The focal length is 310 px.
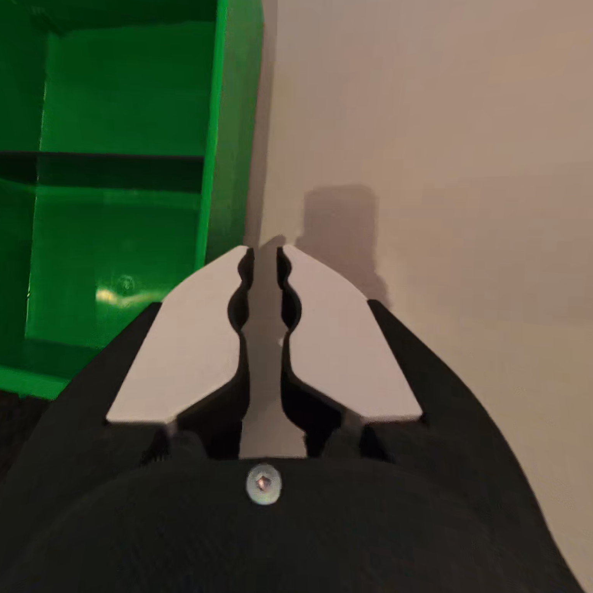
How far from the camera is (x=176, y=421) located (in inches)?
2.52

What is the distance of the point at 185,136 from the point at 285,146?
7.6cm

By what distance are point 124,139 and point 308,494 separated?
266 mm

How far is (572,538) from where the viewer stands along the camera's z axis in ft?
0.70

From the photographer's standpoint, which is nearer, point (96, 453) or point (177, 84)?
point (96, 453)

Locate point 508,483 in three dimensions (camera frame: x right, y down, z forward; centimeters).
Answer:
(3.6, 3.2, 6.1)

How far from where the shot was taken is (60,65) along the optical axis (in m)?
0.22

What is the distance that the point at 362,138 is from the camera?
0.21 m

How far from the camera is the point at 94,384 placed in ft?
0.23

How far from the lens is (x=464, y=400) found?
0.07m

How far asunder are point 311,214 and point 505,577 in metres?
0.19

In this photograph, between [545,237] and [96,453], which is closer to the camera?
[96,453]

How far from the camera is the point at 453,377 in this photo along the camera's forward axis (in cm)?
7.8

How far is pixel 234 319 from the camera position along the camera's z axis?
9.5 cm

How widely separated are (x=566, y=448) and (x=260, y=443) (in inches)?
7.44

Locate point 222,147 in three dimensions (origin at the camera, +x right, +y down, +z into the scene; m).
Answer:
(-0.033, -0.064, 0.125)

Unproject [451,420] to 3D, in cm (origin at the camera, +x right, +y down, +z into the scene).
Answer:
(3.1, 2.5, 7.0)

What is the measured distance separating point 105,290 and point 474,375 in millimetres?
270

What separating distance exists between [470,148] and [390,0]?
0.12m

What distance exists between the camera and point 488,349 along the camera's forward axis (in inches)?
8.29

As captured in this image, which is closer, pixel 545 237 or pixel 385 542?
pixel 385 542
